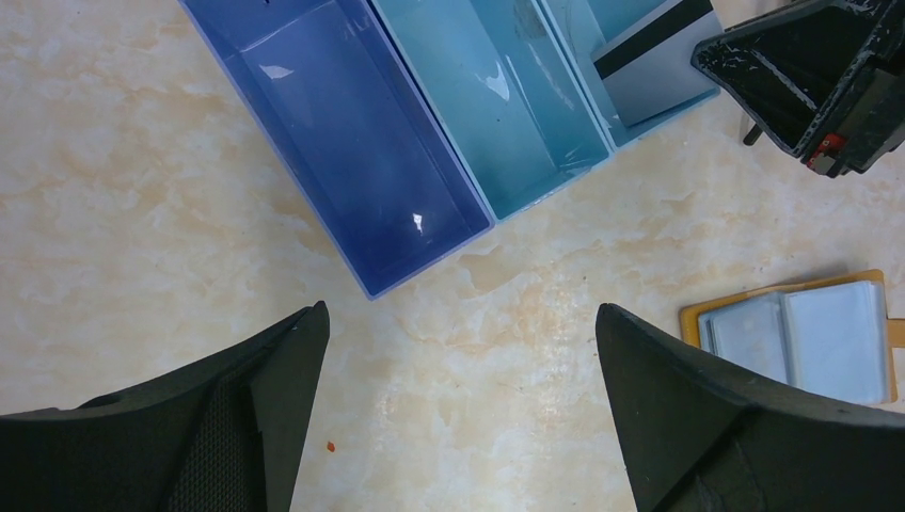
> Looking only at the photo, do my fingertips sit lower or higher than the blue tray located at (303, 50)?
lower
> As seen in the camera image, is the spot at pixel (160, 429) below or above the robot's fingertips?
below
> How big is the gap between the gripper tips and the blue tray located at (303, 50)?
21.7 centimetres
